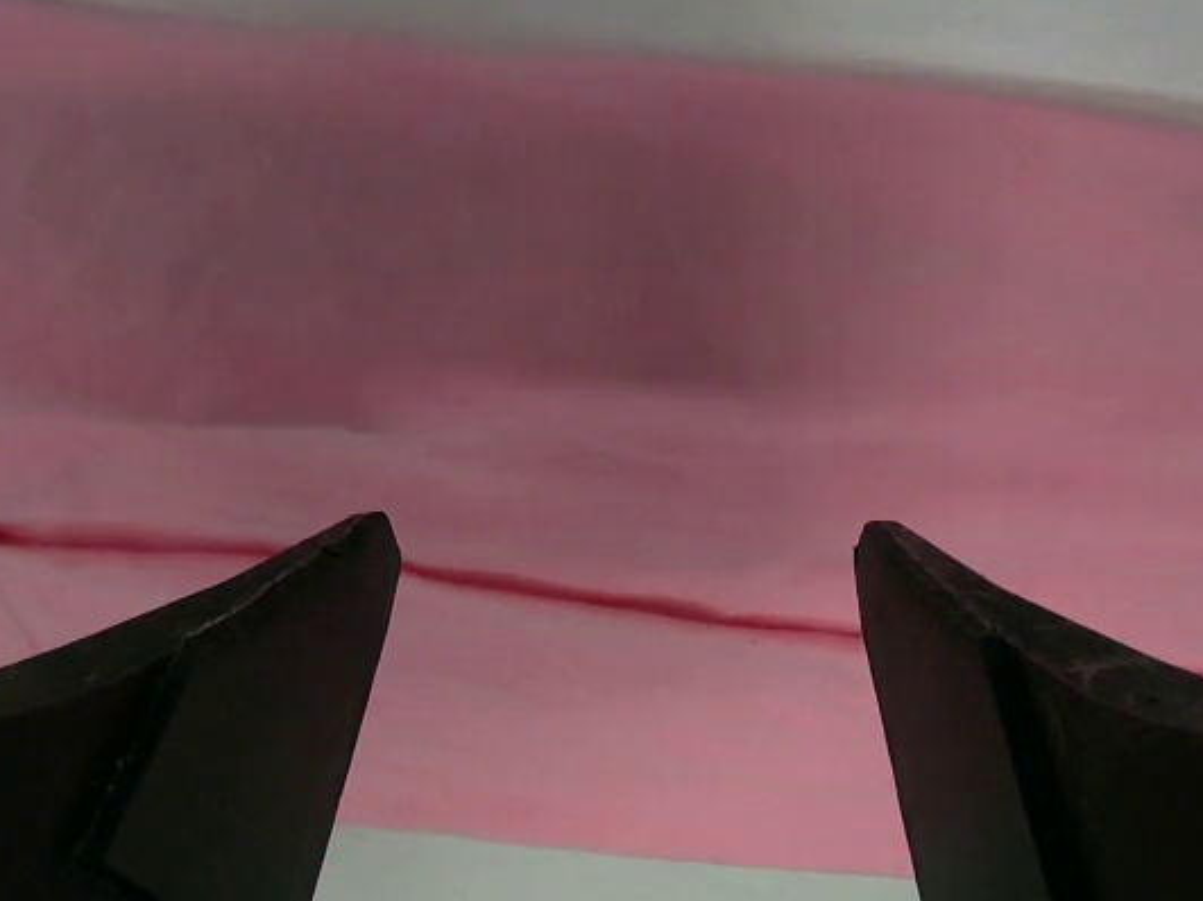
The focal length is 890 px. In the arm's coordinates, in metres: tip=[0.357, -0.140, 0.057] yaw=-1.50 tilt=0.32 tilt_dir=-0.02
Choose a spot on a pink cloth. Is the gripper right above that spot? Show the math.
Pink cloth: at (633, 327)
Spot straight below the gripper: (623, 422)
Error right in the image: about 0.003 m
Error up in the image: about 0.022 m
Image right, in the arm's axes = (cos(yaw), sin(yaw)) = (cos(-1.50), sin(-1.50)) = (0.071, -0.997)
Image up, in the arm's axes = (-sin(yaw), cos(yaw)) = (0.997, 0.071)
Move = error right * image right + error up * image up = 0.003 * (0.071, -0.997) + 0.022 * (0.997, 0.071) = (0.022, -0.001) m
New position = tip + move = (0.357, -0.140) + (0.022, -0.001) = (0.379, -0.141) m
Length of the move = sqrt(0.022^2 + (-0.001)^2) = 0.022 m
Lined up (within 0.02 m)? 0.022 >= 0.02, so no
